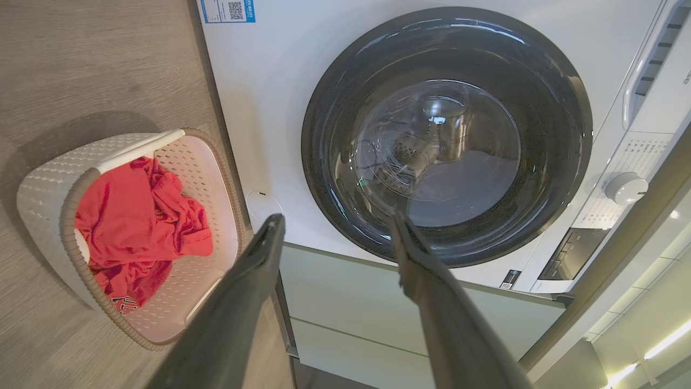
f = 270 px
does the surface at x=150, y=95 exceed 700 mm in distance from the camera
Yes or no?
no

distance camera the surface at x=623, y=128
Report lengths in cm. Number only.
36.6

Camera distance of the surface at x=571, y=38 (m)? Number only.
0.333

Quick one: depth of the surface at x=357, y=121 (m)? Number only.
0.491

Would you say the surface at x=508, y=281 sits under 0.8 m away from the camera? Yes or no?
yes

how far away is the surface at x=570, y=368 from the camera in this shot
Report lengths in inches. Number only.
45.0

